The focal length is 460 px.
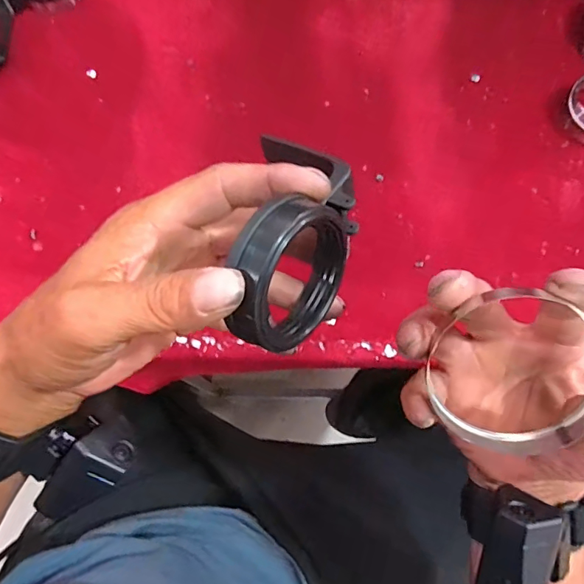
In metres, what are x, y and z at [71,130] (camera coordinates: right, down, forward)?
(-0.218, -0.159, 0.459)

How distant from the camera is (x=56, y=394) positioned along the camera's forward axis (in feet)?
0.756

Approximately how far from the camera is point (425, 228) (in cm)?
44.3

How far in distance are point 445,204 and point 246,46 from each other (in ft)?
0.892

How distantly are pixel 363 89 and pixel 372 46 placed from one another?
54 millimetres

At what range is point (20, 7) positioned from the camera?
0.499 meters

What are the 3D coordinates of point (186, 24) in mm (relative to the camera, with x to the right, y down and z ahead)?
(-116, -296, 514)

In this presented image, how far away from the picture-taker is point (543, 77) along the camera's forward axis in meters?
0.497

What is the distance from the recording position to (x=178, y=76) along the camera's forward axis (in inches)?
19.36

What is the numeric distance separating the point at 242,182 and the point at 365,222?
25.1 cm

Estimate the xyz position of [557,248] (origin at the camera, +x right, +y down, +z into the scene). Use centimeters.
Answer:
(25.3, -4.1, 44.3)

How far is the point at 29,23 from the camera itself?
494mm

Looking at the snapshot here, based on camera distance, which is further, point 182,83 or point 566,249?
point 182,83

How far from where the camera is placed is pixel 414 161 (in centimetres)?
47.3

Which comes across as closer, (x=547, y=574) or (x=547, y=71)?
(x=547, y=574)

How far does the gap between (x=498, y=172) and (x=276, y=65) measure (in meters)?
0.255

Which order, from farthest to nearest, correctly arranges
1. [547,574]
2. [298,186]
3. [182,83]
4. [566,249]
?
[182,83], [566,249], [547,574], [298,186]

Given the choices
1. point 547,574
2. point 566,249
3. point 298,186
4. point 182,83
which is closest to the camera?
point 298,186

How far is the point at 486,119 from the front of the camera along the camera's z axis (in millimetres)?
485

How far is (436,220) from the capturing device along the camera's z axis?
0.447 meters

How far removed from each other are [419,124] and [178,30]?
0.933 ft

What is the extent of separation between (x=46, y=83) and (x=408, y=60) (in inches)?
14.94
